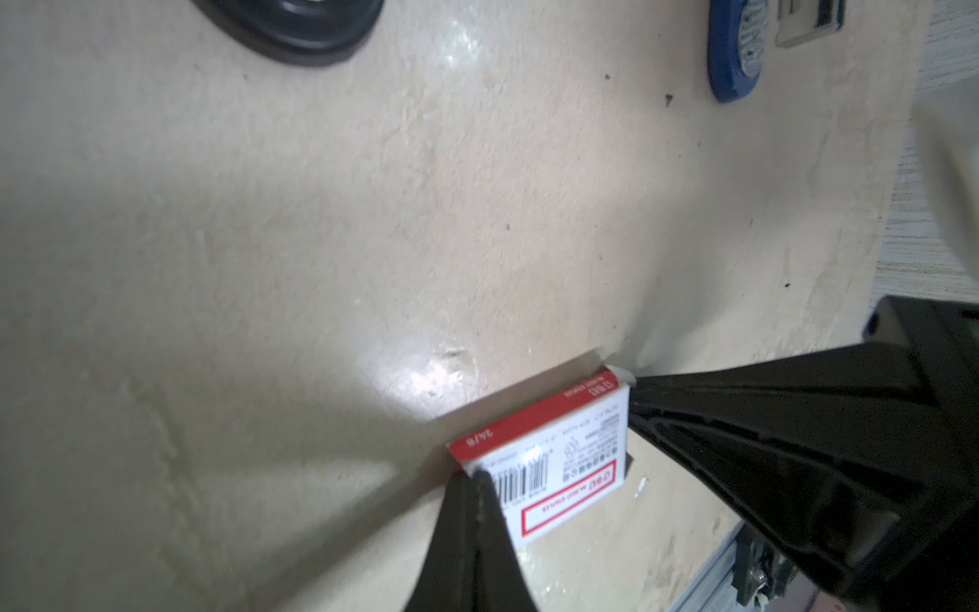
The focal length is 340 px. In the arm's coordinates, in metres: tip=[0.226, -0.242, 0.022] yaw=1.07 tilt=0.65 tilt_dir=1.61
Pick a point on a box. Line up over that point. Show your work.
Box: at (552, 453)
Spot straight below the gripper: (447, 471)
Offset right in the picture ~ 0.030 m
Offset up in the picture ~ 0.002 m
Picture right, in the arm's axes = (cos(yaw), sin(yaw)) = (cos(1.07), sin(1.07)) = (0.480, 0.877)
Picture up, in the arm's axes = (-sin(yaw), cos(yaw)) = (-0.877, 0.480)
Move = offset right * picture right + offset up * picture up = 0.030 * (0.480, 0.877) + 0.002 * (-0.877, 0.480) = (0.013, 0.027) m
Goal = tip + move = (0.226, -0.242) + (0.013, 0.027) = (0.239, -0.215) m
Length of the move = sqrt(0.013**2 + 0.027**2) = 0.030 m
Lined up before the move (within 0.02 m)? 0.030 >= 0.02, so no
